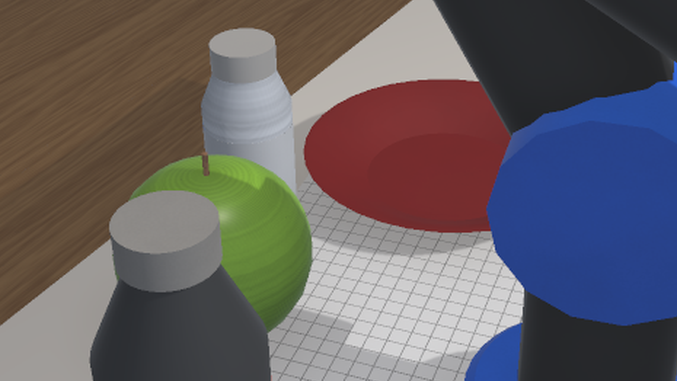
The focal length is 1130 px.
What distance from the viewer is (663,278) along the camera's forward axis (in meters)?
0.333

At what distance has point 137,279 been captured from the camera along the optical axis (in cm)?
30.7

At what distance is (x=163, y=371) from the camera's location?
1.031 ft

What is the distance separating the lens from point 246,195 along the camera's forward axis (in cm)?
45.6

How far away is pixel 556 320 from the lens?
1.226ft

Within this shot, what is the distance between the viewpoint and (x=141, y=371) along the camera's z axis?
315mm

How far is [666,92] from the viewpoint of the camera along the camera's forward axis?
327 mm

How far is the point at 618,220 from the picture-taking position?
0.327m

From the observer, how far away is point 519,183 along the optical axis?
331mm
